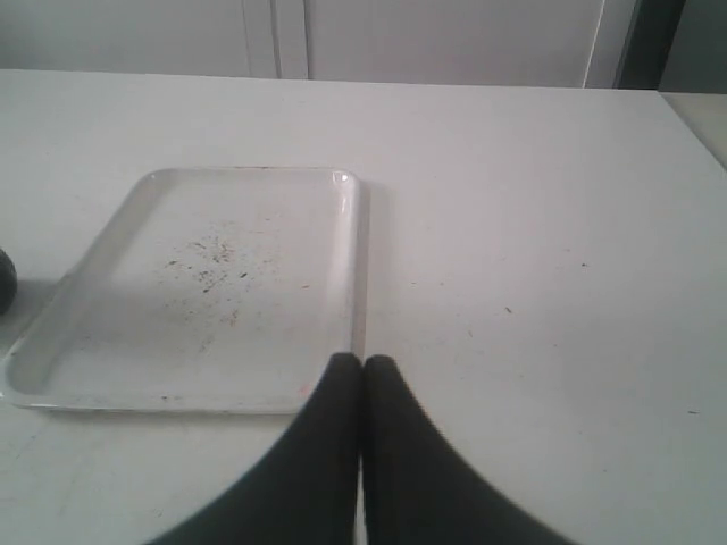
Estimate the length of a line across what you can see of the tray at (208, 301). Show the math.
Physical size ≈ 19.6 cm
Opposite edges: (61, 286), (353, 292)
Size in pixels = sqrt((353 - 61)^2 + (292 - 286)^2) = 292 px
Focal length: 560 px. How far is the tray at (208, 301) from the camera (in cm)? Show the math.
Depth = focal length * physical size / size in pixels = 560 * 19.6 / 292 = 37.6 cm
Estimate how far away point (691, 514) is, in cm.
25.7
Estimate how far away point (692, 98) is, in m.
0.674
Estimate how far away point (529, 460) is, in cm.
28.0
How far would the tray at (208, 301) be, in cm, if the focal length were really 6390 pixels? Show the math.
Depth = focal length * physical size / size in pixels = 6390 * 19.6 / 292 = 428.9 cm
